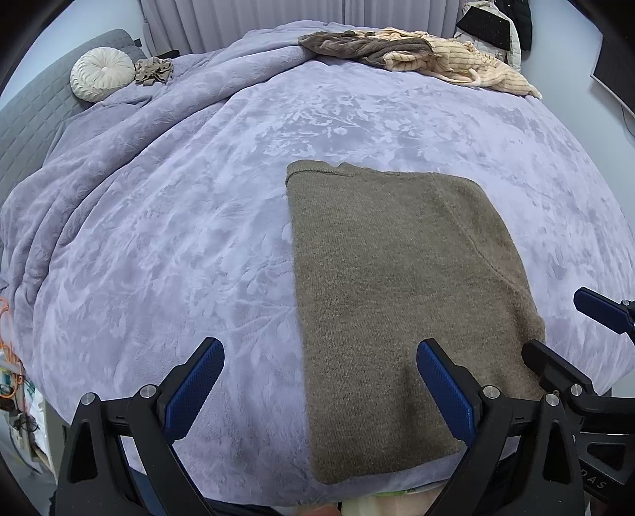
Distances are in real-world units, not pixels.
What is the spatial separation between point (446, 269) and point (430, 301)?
3.3 cm

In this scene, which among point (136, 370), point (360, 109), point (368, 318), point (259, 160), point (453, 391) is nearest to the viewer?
point (453, 391)

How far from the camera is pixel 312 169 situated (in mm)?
259

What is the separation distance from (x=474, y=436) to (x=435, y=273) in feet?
0.447

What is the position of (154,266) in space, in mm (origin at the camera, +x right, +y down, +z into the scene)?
(-190, -5, 236)

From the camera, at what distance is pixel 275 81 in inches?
17.35

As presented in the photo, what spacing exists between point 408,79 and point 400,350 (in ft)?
1.929

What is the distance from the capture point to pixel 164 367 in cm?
18.3

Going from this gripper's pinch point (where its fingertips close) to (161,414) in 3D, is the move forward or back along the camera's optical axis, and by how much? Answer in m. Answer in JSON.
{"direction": "back", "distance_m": 0.075}

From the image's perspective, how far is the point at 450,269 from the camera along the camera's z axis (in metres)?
0.173

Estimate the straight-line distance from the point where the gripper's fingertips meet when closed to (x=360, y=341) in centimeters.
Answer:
3.2

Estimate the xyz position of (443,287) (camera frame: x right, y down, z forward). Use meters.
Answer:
(0.092, 0.013, 0.165)

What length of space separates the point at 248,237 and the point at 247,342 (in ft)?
0.359

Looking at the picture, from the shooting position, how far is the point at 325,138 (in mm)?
328

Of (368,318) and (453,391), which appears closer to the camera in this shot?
(453,391)

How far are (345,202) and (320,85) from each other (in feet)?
1.236

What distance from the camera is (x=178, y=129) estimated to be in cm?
36.4

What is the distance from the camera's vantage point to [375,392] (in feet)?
0.426

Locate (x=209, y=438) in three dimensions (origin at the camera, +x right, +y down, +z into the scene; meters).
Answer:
(-0.092, 0.141, 0.156)

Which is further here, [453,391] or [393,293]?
[393,293]

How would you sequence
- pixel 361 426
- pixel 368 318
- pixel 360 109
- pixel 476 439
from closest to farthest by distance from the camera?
pixel 476 439
pixel 361 426
pixel 368 318
pixel 360 109

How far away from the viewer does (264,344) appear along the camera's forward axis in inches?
7.53

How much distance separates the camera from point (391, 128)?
1.104ft

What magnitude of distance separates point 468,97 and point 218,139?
1.802 feet

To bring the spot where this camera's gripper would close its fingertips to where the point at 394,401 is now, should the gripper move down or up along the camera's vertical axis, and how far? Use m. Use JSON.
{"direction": "down", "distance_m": 0.043}

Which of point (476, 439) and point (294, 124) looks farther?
point (294, 124)

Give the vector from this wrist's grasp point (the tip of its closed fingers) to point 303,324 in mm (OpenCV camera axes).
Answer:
(-11, 1, 32)
